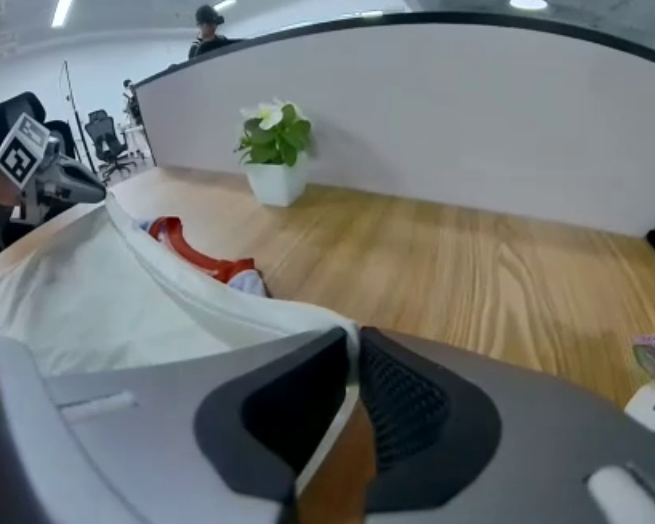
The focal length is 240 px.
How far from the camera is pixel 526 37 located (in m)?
0.134

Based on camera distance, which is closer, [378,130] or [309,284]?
[309,284]

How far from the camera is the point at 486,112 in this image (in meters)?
0.209

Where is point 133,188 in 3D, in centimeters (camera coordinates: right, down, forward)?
(-46.3, -15.1, 48.6)

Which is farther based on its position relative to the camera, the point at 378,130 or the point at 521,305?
the point at 378,130

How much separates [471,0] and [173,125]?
575.4 cm

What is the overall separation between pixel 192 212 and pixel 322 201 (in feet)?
0.676

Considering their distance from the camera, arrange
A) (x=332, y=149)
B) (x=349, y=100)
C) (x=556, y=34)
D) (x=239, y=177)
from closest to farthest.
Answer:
(x=556, y=34) → (x=349, y=100) → (x=332, y=149) → (x=239, y=177)

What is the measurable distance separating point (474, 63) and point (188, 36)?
670.7 centimetres

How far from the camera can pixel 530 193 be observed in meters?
0.239

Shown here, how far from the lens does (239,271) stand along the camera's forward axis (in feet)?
0.731

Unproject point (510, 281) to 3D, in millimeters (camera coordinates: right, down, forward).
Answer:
(165, 24, 189)

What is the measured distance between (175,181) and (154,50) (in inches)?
240.18

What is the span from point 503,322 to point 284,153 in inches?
11.28

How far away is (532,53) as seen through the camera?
0.141 m

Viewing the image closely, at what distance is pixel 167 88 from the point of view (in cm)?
42.5

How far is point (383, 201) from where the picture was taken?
0.327 metres

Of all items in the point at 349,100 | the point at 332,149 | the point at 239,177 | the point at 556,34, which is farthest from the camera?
the point at 239,177

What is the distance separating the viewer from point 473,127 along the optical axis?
0.227m

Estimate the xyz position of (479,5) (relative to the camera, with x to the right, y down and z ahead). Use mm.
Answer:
(2838, -4794, 2451)

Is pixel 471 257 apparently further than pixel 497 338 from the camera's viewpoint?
Yes

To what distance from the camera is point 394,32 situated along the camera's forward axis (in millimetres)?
197

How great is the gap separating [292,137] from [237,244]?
0.144 m
